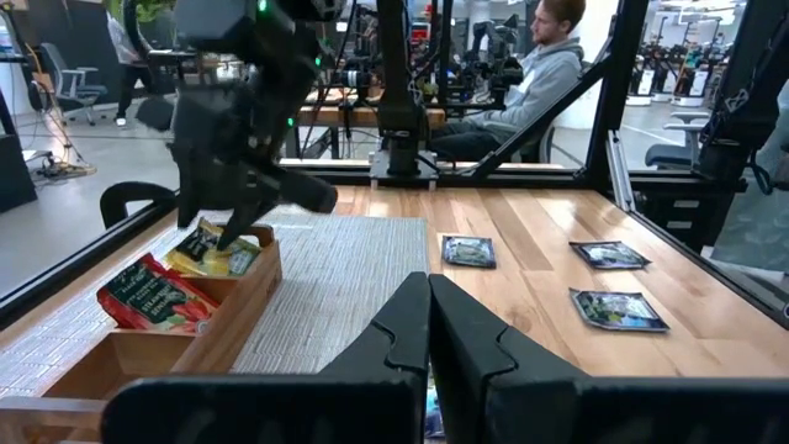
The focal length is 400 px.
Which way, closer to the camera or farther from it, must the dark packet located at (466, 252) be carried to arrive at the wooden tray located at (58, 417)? closer
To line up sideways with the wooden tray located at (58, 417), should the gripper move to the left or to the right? left
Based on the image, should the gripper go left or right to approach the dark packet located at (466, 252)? right
